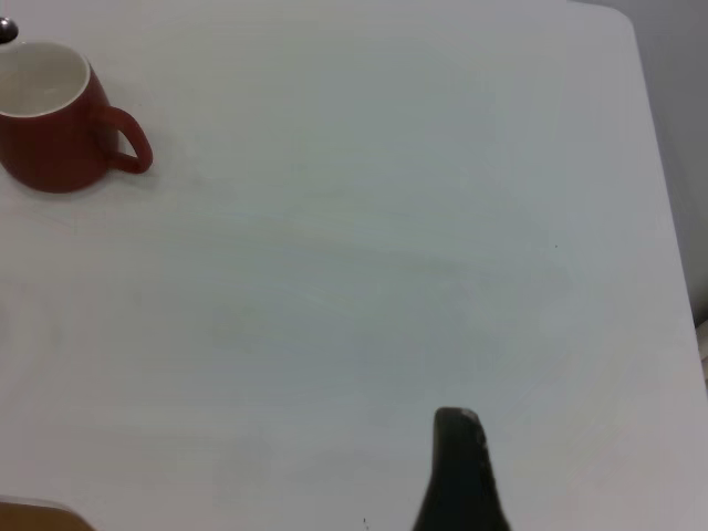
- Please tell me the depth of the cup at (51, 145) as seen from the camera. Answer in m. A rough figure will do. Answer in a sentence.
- The cup at (51, 145) has a depth from the camera of 0.50 m.
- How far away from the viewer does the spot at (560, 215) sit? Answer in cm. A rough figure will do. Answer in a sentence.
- From the lens, the spot at (560, 215) is about 58 cm away.
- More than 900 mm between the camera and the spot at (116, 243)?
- nope
